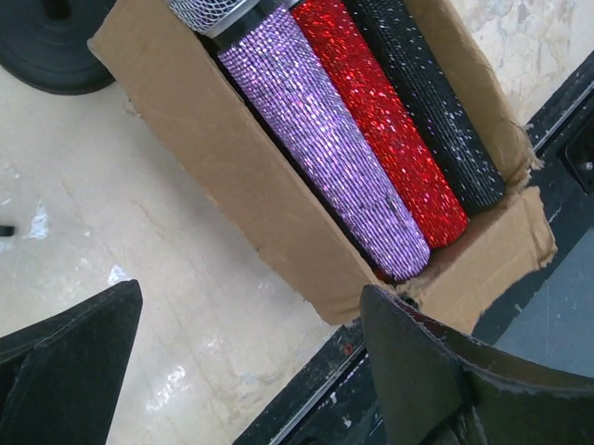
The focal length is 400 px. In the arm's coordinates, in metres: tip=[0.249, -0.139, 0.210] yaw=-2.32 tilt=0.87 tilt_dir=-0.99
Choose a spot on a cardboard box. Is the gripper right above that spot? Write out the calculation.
Cardboard box: at (197, 116)
Where the gripper would land: (194, 251)
Offset right in the image ≈ -0.011 m
Offset up in the image ≈ 0.084 m
Image right, in the arm's axes = (cos(yaw), sin(yaw)) = (cos(-2.32), sin(-2.32)) = (-0.681, -0.732)
Image up, in the arm's axes = (-sin(yaw), cos(yaw)) = (0.732, -0.681)
Move = offset right × image right + offset up × image up = -0.011 × (-0.681, -0.732) + 0.084 × (0.732, -0.681) = (0.069, -0.049) m
Goal = tip + move = (0.249, -0.139) + (0.069, -0.049) = (0.318, -0.188) m
Distance to move = √(0.069² + (-0.049)²) = 0.085 m
Lined up (within 0.02 m)? 0.085 ≥ 0.02, so no
